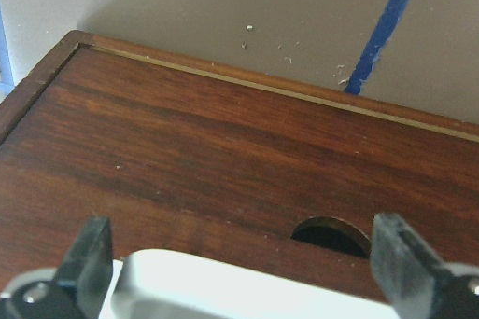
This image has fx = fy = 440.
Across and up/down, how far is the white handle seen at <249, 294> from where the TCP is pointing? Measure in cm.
0.2 centimeters to the right and 1.7 centimeters down
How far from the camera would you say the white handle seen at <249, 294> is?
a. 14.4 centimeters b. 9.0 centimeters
a. 14.4 centimeters
